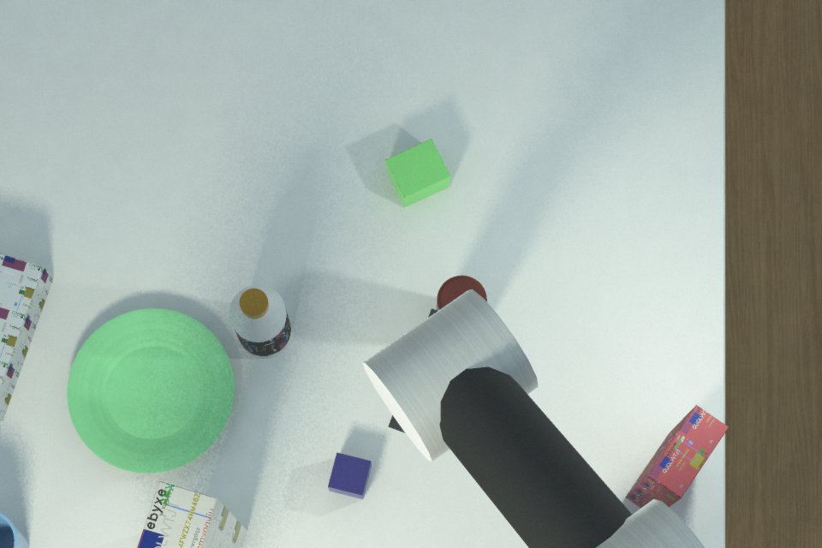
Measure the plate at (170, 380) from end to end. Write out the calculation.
Actual span ≈ 18.3 cm
Edges: (76, 427), (225, 353)
Span in pixels = √((225 - 76)² + (427 - 353)²) = 166 px
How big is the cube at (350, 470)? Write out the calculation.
Actual span ≈ 4.2 cm
Edges: (345, 494), (354, 457)
Span in pixels = √((354 - 345)² + (494 - 457)²) = 38 px
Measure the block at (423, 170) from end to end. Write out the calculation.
Actual span ≈ 6.2 cm
Edges: (393, 184), (443, 161)
Span in pixels = √((443 - 393)² + (184 - 161)²) = 55 px
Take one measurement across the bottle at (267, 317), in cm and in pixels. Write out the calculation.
Actual span ≈ 5.8 cm
Edges: (236, 332), (286, 310)
Span in pixels = √((286 - 236)² + (332 - 310)²) = 55 px
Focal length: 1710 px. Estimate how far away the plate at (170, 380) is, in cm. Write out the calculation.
Depth = focal length · actual span / span in pixels = 1710 · 18.3 / 166 = 188.5 cm
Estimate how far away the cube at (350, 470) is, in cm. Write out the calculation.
Depth = focal length · actual span / span in pixels = 1710 · 4.2 / 38 = 189.0 cm
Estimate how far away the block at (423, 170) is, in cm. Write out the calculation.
Depth = focal length · actual span / span in pixels = 1710 · 6.2 / 55 = 192.8 cm
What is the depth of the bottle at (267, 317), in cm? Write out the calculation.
Depth = focal length · actual span / span in pixels = 1710 · 5.8 / 55 = 180.3 cm
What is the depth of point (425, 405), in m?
1.489
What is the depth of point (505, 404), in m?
1.464
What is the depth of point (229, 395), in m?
1.899
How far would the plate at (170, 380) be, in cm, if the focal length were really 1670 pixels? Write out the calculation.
Depth = focal length · actual span / span in pixels = 1670 · 18.3 / 166 = 184.1 cm
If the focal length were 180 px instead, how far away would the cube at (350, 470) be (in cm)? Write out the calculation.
Depth = focal length · actual span / span in pixels = 180 · 4.2 / 38 = 19.9 cm
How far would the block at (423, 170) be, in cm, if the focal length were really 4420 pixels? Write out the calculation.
Depth = focal length · actual span / span in pixels = 4420 · 6.2 / 55 = 498.3 cm
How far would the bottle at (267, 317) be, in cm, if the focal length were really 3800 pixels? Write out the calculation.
Depth = focal length · actual span / span in pixels = 3800 · 5.8 / 55 = 400.7 cm
